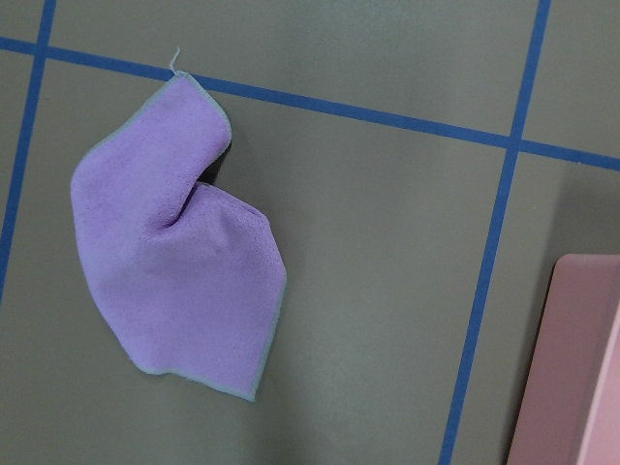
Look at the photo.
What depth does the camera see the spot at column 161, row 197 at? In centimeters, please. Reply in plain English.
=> The spot at column 161, row 197 sits 32.3 cm from the camera.
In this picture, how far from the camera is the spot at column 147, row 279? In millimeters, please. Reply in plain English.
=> From where the picture was taken, the spot at column 147, row 279 is about 346 mm away.
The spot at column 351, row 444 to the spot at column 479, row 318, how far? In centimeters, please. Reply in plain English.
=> A string stretched from the spot at column 351, row 444 to the spot at column 479, row 318 would measure 15.3 cm.
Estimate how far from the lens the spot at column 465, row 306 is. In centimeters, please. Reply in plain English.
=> The camera sees the spot at column 465, row 306 at a depth of 37.7 cm.
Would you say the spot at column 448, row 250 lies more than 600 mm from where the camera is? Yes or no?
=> no
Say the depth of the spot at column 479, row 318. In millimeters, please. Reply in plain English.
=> The spot at column 479, row 318 appears at a camera distance of 377 mm.
